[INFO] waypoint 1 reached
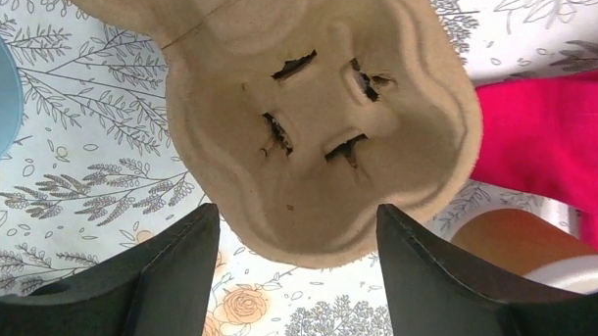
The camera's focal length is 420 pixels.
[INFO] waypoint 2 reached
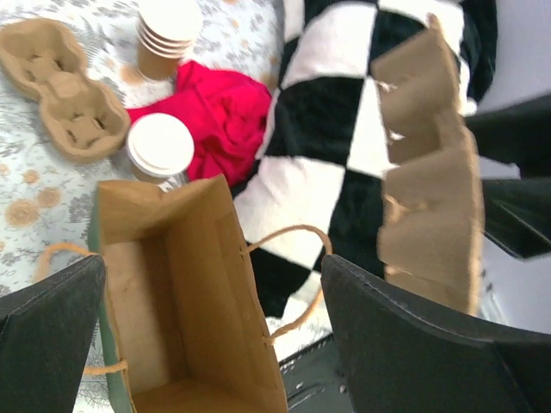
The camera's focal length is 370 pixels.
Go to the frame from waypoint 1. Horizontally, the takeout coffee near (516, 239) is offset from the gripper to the right.
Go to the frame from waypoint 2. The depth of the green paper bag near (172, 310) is 52.8 centimeters.
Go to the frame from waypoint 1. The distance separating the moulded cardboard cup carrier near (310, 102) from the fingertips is 6.1 centimeters.
